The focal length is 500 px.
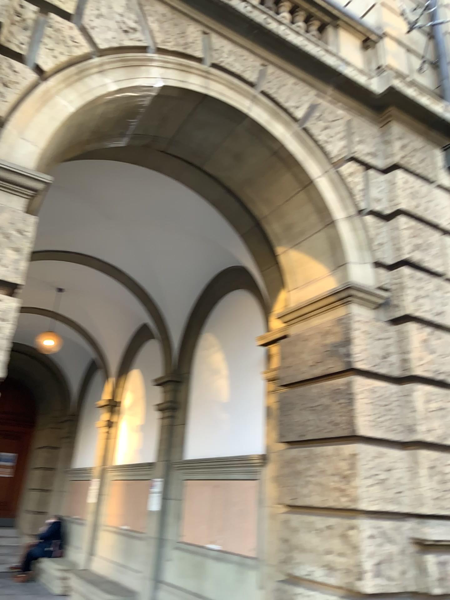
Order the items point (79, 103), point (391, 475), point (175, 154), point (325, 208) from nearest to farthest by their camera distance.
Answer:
point (79, 103) → point (391, 475) → point (325, 208) → point (175, 154)

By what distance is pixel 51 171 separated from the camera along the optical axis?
3.47 metres

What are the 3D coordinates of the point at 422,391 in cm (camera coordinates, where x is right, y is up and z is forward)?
(159, -79, 400)

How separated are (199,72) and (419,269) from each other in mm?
2497

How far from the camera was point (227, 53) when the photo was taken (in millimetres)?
4199

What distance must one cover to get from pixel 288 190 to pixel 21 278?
2.71 metres

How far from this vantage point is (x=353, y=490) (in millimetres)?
3555

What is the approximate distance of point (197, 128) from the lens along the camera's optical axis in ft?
14.4

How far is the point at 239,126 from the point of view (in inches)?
171

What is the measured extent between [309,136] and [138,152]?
1.55 meters

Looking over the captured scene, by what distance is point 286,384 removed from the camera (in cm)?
458

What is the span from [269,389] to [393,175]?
7.64 ft

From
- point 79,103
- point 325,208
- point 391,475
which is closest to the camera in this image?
point 79,103

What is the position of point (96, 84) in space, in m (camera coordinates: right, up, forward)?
(-0.88, 1.45, 3.43)

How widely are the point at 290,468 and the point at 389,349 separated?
1311 mm

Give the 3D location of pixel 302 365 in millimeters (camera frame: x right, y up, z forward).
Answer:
(698, -642, 4430)

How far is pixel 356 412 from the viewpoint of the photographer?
371 cm

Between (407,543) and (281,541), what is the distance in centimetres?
109

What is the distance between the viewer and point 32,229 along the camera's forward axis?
9.35 ft

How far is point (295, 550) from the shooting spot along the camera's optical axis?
3.96 m

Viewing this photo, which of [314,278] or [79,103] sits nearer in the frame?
[79,103]

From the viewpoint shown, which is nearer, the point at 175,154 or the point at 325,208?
the point at 325,208

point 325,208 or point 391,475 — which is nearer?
point 391,475
